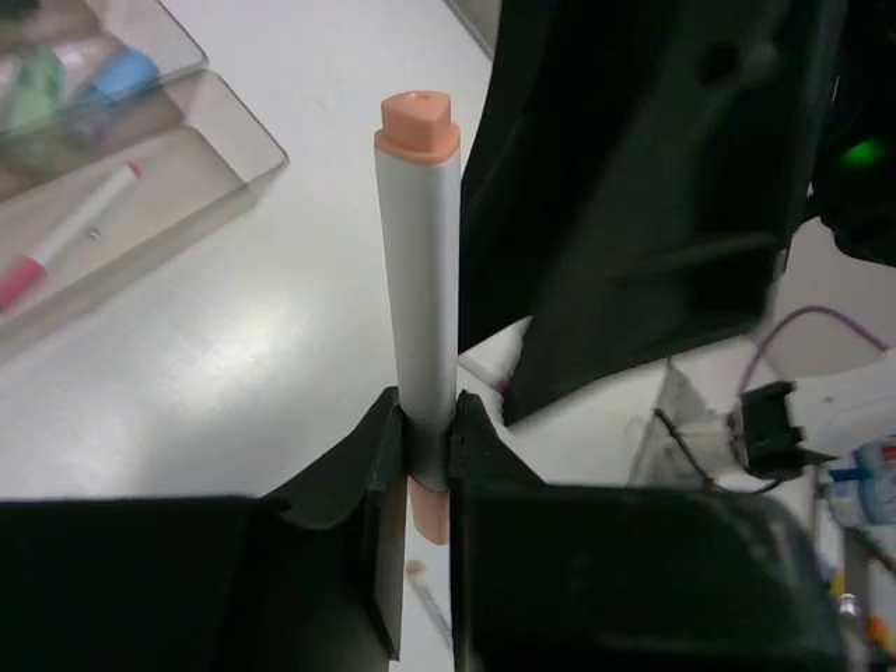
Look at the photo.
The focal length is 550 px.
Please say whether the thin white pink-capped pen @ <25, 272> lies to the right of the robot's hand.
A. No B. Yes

A.

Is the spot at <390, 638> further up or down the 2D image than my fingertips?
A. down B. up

A.

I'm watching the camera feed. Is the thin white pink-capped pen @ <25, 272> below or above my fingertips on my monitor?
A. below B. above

B.

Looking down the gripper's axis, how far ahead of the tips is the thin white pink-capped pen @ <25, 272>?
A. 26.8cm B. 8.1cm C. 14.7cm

C.

